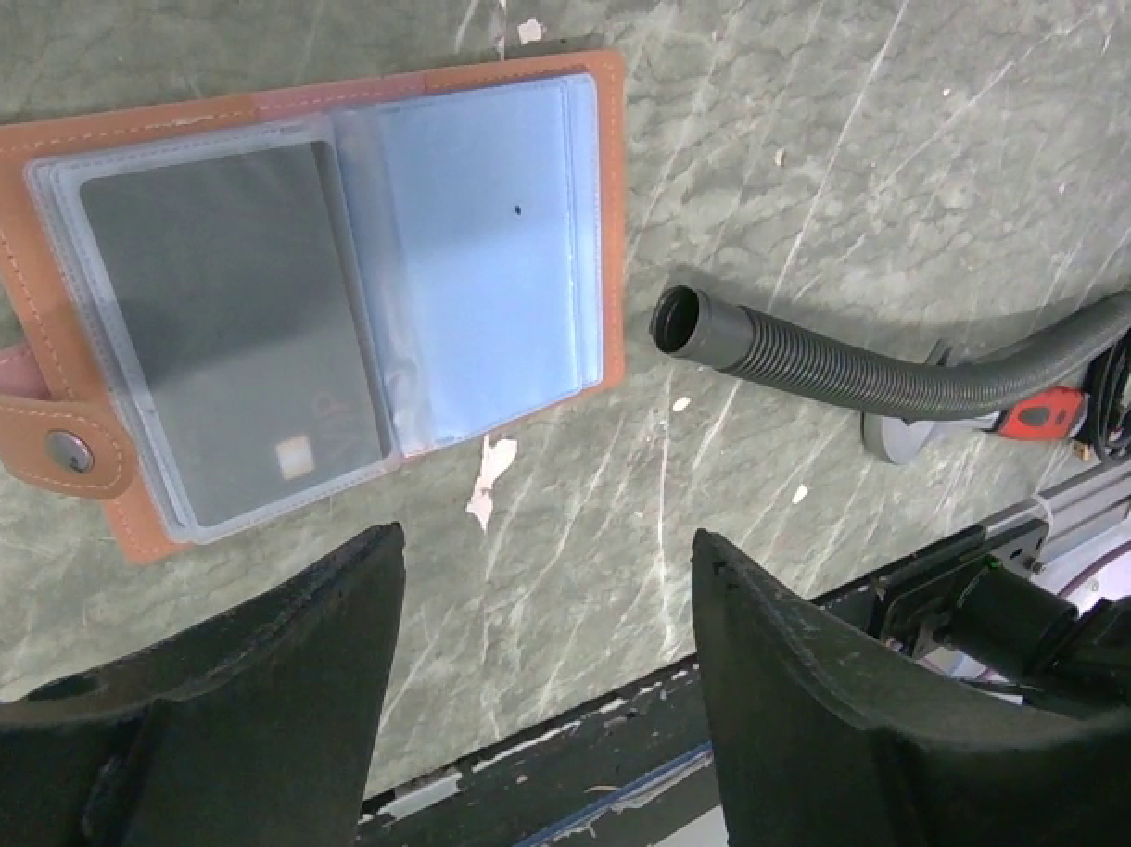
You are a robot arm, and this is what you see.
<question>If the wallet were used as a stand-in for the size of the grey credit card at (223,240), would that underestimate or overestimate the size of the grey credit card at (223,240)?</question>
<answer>overestimate</answer>
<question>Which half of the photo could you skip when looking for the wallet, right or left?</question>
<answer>right</answer>
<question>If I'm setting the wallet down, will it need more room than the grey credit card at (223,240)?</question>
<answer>yes</answer>
